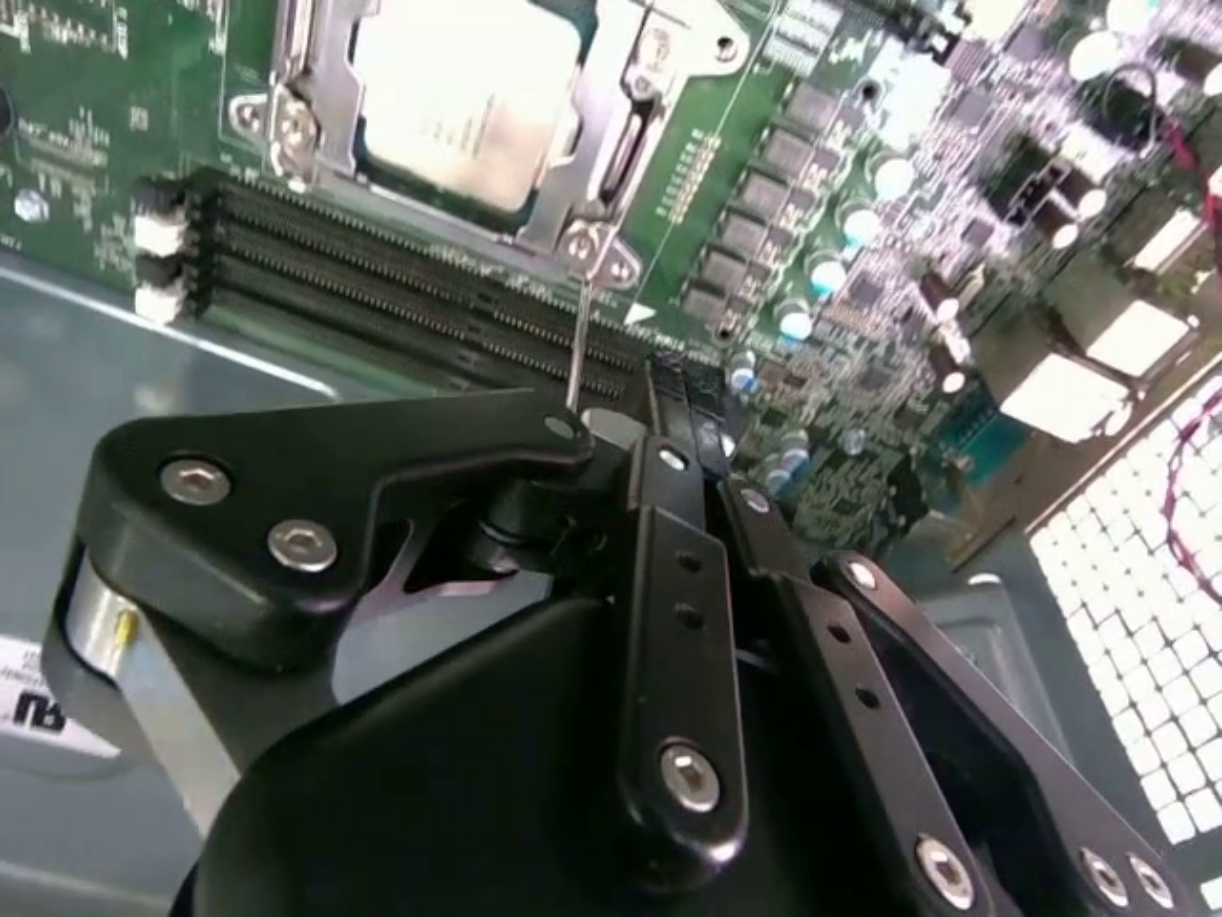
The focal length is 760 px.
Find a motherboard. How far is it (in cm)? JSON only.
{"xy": [799, 195], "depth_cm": 17.4}
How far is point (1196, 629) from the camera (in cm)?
14.1
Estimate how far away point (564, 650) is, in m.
0.079
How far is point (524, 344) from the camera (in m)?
0.207
